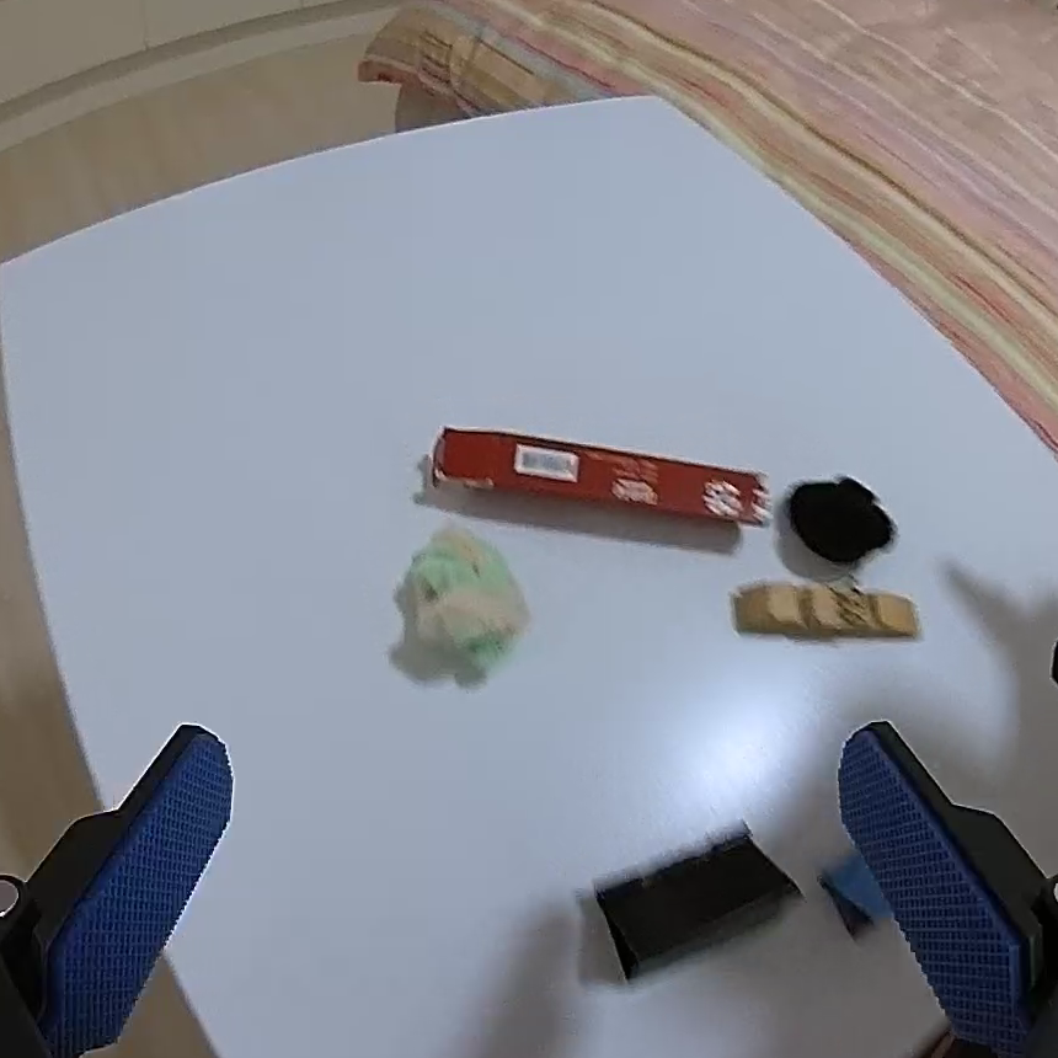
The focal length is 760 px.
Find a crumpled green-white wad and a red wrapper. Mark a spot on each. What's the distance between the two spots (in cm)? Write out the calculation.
Crumpled green-white wad: at (463, 605), depth ≈ 17.6 cm
Red wrapper: at (596, 475), depth ≈ 20.4 cm
Gap across the image ≈ 4.6 cm
Depth gap = 20.4 - 17.6 = 2.8 cm
Total distance = √(gap across the image² + depth gap²) = √(4.6² + 2.8²) = 5.4 cm
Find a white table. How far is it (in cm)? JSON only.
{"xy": [306, 338], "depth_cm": 23.5}
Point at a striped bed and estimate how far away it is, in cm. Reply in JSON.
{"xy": [956, 128], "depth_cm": 62.3}
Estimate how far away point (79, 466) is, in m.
0.199
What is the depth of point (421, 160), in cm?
30.0
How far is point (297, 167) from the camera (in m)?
0.288
